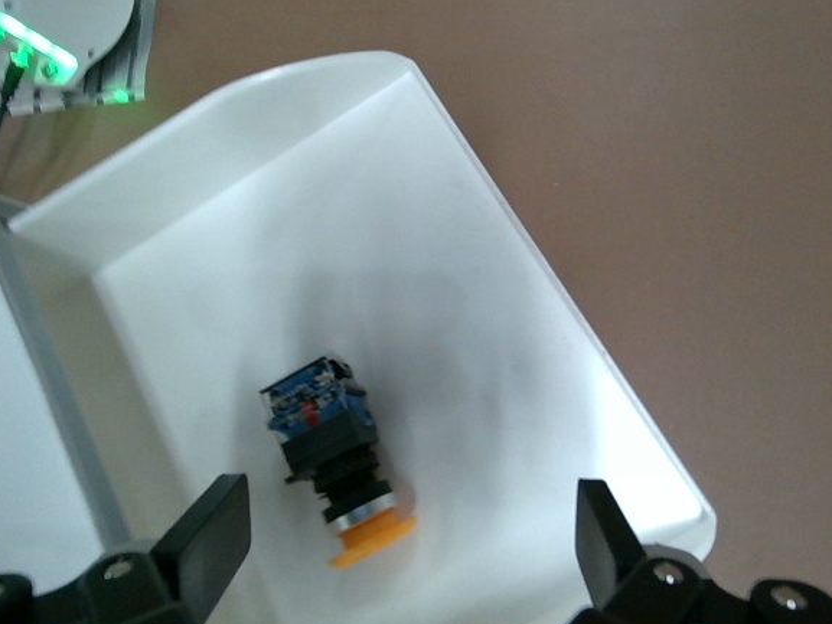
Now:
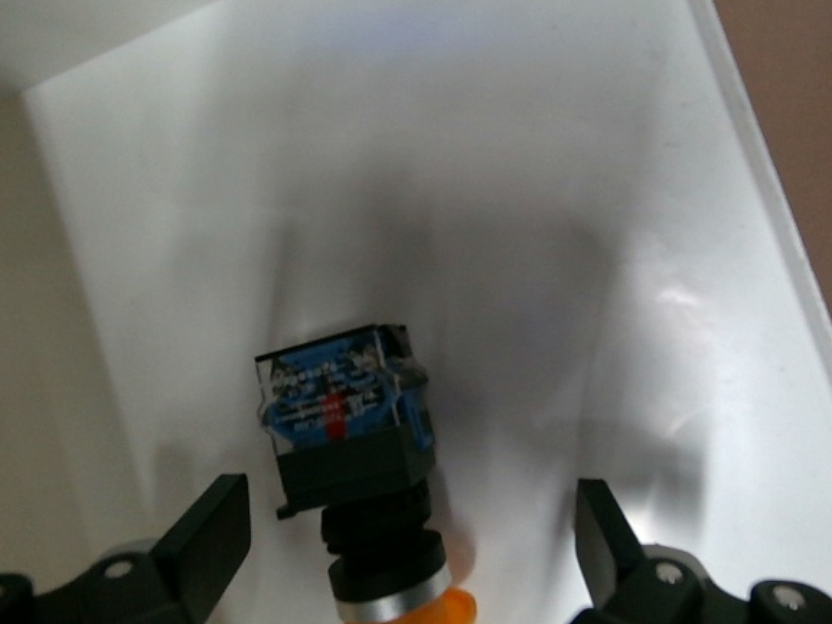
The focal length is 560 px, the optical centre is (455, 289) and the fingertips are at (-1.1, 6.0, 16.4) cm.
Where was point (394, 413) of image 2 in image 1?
[343, 403]
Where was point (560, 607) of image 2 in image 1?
[466, 508]
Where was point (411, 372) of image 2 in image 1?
[354, 389]
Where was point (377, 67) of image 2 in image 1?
[305, 219]
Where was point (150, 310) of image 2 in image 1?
[188, 391]
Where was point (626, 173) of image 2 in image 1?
[455, 249]
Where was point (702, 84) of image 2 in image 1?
[484, 195]
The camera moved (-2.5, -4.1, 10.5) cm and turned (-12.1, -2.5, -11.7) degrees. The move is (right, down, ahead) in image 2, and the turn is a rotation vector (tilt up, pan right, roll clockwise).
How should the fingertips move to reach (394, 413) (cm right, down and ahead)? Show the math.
Same point in image 1: (343, 403)
Lens distortion: small
Corrected for the turn = (343, 403) rotated by (12.1, 2.5, 11.7) degrees = (361, 262)
Parallax in y = 262 - 413 = -151 px
Pixels from centre = 262 - 289 = -27 px
Depth = (focal length * move down - pixels from centre * move ahead) / parallax = (560 * (-4.1) - (-27) * 10.5) / (-151) = (-2296 - (-283.5)) / (-151) = -2012.5 / (-151) = 13.3 cm
Right of the camera = (x - centre x) * depth / focal length = (394 - 455) * 13.3 / 560 = -1.4 cm
Down from the camera = (y - centre y) * depth / focal length = (413 - 289) * 13.3 / 560 = 2.9 cm
Offset = (right, down, depth) - fingertips = (-1.4, 2.9, 13.3) - (-1.1, 6.0, 16.4) = (-0.3, -3.1, -3.1) cm
Between the fingers? no
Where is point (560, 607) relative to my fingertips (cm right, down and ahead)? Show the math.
Same point in image 1: (466, 508)
Lens distortion: small
Corrected for the turn = (466, 508) rotated by (12.1, 2.5, 11.7) degrees = (459, 381)
Parallax in y = 381 - 607 = -226 px
Pixels from centre = 381 - 289 = 92 px
Depth = (focal length * move down - pixels from centre * move ahead) / parallax = (560 * (-4.1) - 92 * 10.5) / (-226) = (-2296 - 966) / (-226) = -3262 / (-226) = 14.4 cm
Right of the camera = (x - centre x) * depth / focal length = (560 - 455) * 14.4 / 560 = 2.7 cm
Down from the camera = (y - centre y) * depth / focal length = (607 - 289) * 14.4 / 560 = 8.2 cm
Offset = (right, down, depth) - fingertips = (2.7, 8.2, 14.4) - (-1.1, 6.0, 16.4) = (3.8, 2.2, -2.0) cm
Between the fingers? no
